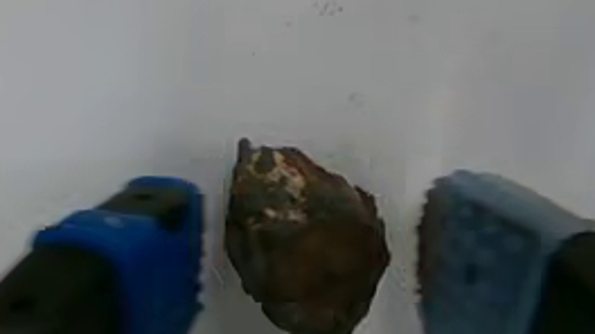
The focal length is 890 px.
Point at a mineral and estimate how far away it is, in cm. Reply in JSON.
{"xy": [307, 244], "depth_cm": 12.1}
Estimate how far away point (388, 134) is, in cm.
12.3
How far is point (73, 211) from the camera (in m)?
0.121
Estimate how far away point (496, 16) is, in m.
0.120
